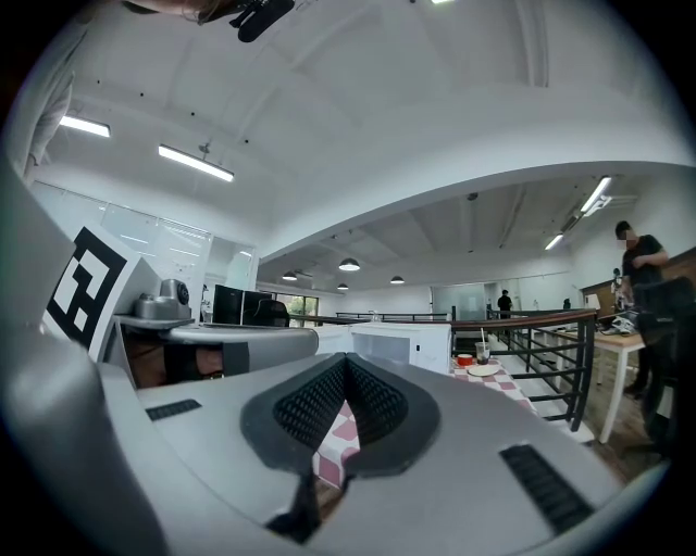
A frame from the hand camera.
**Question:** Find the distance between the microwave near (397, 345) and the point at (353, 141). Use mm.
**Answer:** 2844 mm

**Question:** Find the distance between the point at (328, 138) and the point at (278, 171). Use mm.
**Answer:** 1246 mm

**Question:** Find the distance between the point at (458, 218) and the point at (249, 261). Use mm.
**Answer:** 5151 mm

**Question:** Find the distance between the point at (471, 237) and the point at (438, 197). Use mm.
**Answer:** 4136 mm

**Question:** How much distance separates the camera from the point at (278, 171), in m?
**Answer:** 2.848 m

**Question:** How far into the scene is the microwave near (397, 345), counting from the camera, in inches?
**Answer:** 33.4 in

